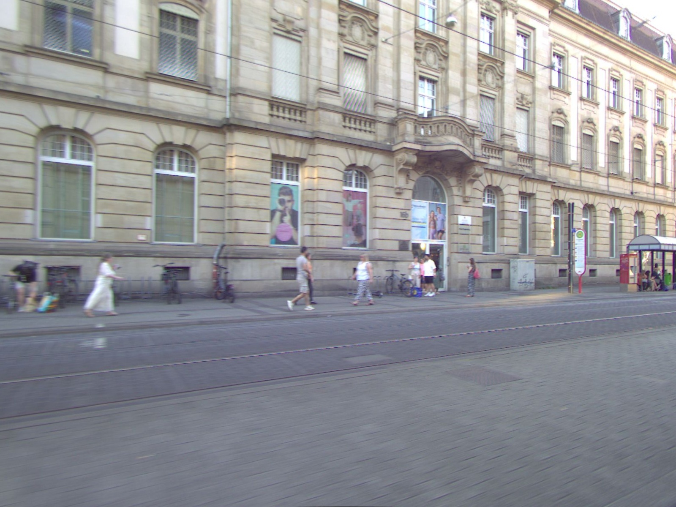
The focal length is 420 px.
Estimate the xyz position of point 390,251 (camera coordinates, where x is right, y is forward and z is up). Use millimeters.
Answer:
(2393, 18771, 86)

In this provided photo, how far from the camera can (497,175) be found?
73.9 feet

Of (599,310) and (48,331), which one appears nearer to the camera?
(48,331)

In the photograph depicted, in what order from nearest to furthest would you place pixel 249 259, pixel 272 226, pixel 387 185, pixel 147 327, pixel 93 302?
pixel 147 327 → pixel 93 302 → pixel 249 259 → pixel 272 226 → pixel 387 185

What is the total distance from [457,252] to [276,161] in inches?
392

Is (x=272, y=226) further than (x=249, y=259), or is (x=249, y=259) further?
(x=272, y=226)

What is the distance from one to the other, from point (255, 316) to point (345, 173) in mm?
9831

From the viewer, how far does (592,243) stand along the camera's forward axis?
94.3 feet

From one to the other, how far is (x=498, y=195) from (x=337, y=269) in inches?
441

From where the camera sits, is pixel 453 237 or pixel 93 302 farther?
pixel 453 237

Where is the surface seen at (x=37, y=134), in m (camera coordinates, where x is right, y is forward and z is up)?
(-9.61, 13.61, 3.68)

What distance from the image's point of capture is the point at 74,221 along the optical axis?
14.4 metres

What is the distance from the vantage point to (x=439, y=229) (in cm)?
2102

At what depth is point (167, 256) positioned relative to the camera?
14.9 metres

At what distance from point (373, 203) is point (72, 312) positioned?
473 inches

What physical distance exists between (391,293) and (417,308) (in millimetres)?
4845

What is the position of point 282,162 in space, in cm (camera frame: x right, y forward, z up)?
(-229, 1720, 362)

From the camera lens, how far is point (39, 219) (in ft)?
45.7

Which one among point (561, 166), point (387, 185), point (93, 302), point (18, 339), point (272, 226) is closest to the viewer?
point (18, 339)

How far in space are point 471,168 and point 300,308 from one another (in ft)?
42.9

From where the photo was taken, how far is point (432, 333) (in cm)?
812

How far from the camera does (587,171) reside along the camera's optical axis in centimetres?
2836

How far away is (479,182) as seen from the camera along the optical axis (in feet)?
71.6
